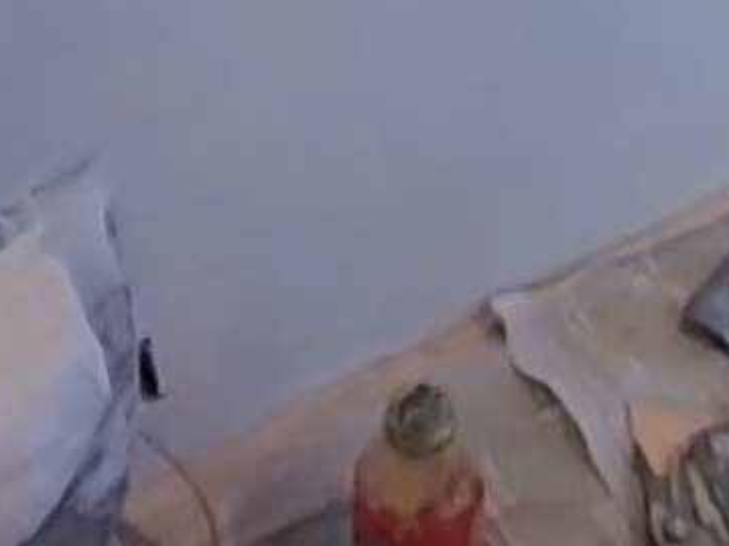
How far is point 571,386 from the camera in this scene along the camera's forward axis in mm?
889

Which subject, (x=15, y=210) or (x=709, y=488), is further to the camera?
(x=709, y=488)

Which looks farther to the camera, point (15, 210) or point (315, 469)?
point (315, 469)

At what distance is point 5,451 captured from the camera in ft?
1.330

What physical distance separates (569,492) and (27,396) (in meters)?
0.504

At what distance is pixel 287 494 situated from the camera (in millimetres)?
868

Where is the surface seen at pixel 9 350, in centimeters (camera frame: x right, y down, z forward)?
(-9.1, 2.0, 41.6)

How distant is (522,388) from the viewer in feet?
2.942

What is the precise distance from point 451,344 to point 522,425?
0.061m

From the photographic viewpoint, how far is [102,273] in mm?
463

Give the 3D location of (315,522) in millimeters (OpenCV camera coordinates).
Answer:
(-26, 131, 864)

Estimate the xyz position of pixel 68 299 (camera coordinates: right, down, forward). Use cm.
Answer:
(-7.9, 0.7, 43.3)

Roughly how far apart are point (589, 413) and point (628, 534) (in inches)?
2.68

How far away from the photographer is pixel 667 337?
0.928 metres

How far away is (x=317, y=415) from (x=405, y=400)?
0.661 ft

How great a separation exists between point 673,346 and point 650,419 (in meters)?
0.049

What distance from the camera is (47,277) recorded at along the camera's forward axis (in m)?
0.439

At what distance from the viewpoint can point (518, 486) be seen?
87.2 centimetres

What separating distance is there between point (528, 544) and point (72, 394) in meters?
0.474

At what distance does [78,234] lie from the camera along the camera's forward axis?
0.459 m
